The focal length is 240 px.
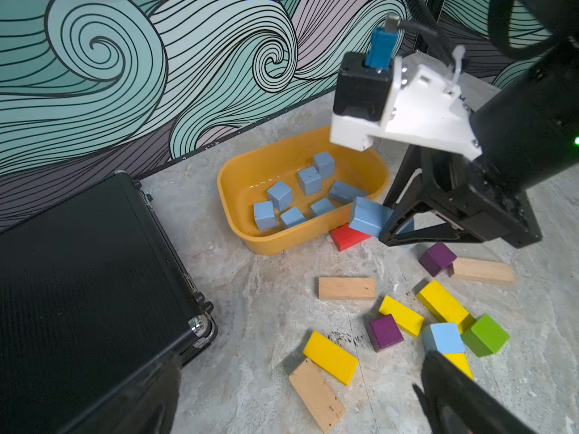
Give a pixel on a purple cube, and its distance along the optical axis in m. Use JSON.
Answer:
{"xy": [383, 332], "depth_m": 0.273}

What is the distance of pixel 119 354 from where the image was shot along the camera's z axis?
0.254 m

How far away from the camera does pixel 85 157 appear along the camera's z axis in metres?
0.455

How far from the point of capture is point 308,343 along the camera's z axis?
0.290m

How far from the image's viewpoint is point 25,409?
0.235 m

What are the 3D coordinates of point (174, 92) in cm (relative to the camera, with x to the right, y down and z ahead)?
(-21.4, -21.8, 46.9)

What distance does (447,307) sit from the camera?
0.294 m

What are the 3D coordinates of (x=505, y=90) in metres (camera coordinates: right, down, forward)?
(0.117, -0.064, 0.128)

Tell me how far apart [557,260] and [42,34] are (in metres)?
0.768

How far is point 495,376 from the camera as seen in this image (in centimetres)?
26.3

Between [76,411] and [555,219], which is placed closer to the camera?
[76,411]

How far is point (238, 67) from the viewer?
19.78 inches

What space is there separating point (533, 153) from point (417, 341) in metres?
0.246

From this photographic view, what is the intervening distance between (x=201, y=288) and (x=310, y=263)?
0.161 meters

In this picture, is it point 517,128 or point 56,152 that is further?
point 56,152

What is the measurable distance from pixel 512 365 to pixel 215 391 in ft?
1.138

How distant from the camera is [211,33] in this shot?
0.443 meters

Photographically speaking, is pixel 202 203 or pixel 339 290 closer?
pixel 339 290

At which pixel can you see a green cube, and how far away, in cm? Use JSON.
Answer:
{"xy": [485, 333], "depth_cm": 26.1}
